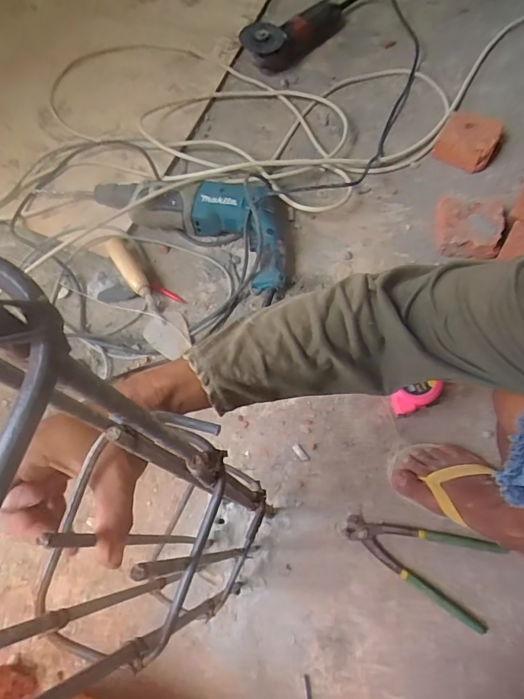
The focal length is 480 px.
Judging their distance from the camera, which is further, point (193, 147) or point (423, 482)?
point (193, 147)

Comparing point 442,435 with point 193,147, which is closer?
point 442,435

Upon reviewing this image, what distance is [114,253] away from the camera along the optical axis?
83.4 centimetres

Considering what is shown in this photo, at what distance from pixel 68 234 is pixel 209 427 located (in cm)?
72.4

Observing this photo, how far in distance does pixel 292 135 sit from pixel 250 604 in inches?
33.94

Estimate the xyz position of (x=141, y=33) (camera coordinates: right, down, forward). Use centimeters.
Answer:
(-27.9, -73.1, 109.8)

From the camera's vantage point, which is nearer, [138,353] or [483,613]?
[483,613]

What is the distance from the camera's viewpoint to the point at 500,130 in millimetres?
918

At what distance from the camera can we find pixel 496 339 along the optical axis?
32.7cm

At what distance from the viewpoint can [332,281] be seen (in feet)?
2.841

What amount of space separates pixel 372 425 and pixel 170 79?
2.823 ft

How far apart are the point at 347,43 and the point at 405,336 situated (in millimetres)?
1033

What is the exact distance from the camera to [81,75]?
1019 mm

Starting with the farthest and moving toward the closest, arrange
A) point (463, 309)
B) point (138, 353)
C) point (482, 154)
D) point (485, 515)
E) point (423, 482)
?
1. point (482, 154)
2. point (138, 353)
3. point (423, 482)
4. point (485, 515)
5. point (463, 309)

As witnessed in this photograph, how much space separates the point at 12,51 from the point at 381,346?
1218 mm

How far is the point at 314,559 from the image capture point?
2.245 feet

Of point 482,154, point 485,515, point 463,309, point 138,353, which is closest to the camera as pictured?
point 463,309

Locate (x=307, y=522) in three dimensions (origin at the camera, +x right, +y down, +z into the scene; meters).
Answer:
(0.067, 0.256, 0.703)

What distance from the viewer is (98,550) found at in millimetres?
295

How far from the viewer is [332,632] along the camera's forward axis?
65.0 cm

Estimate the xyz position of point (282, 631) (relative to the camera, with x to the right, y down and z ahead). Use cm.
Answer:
(2.8, 38.7, 65.3)

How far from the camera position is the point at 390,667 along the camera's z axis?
24.85 inches

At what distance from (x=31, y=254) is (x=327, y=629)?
77.4 centimetres
